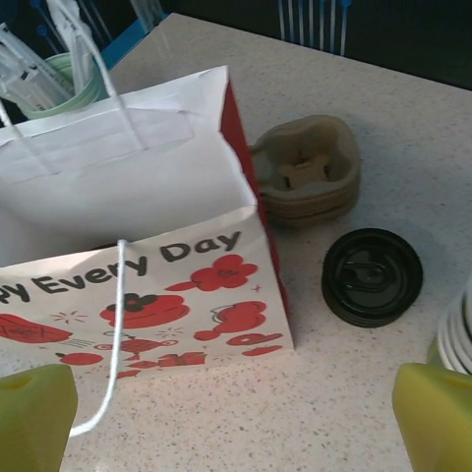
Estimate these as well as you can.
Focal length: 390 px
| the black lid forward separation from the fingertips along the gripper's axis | 0.259 m |
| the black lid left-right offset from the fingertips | right 0.139 m |
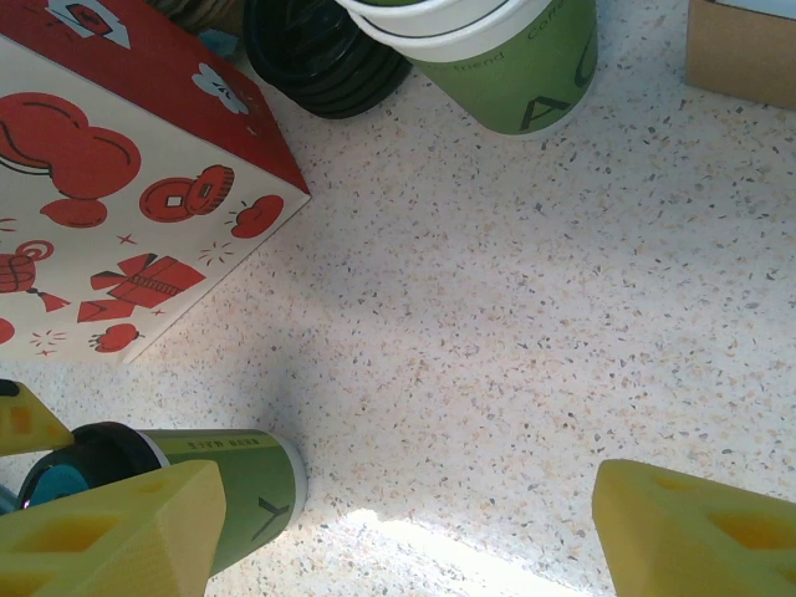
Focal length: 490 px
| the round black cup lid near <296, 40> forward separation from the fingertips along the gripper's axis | 0.242 m |
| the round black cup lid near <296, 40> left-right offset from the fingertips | left 0.061 m |
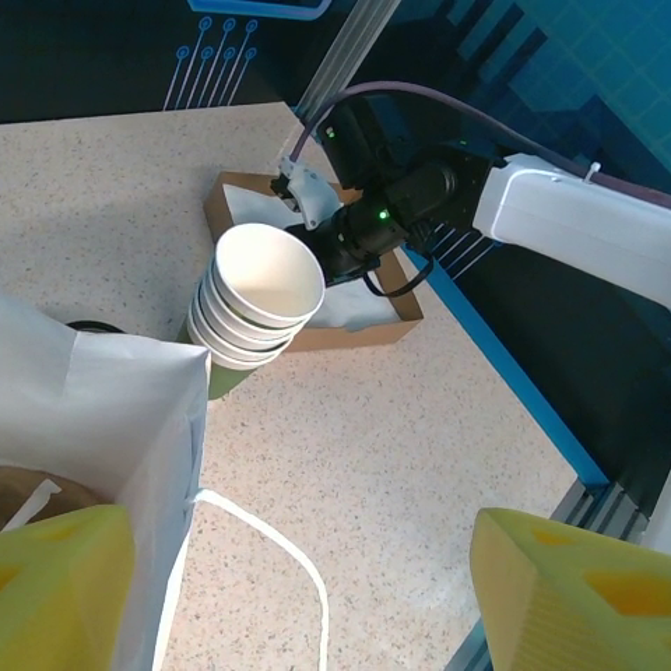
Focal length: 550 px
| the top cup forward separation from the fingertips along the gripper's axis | 0.337 m |
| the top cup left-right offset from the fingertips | left 0.028 m |
